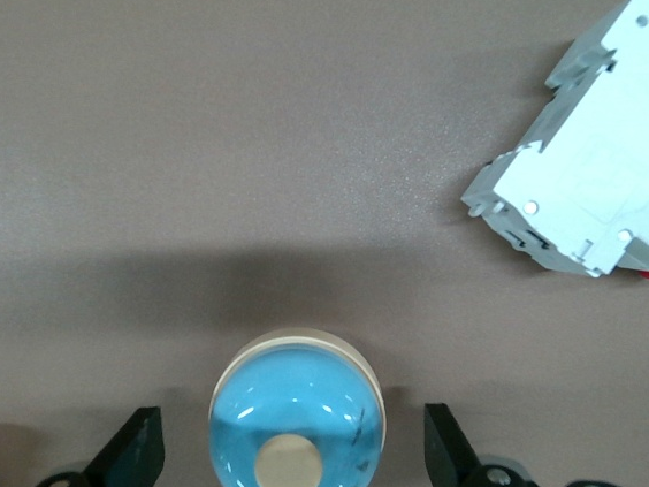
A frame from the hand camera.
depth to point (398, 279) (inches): 7
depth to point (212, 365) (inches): 7
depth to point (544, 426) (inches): 7
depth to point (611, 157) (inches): 5
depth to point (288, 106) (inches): 6
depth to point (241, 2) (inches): 6
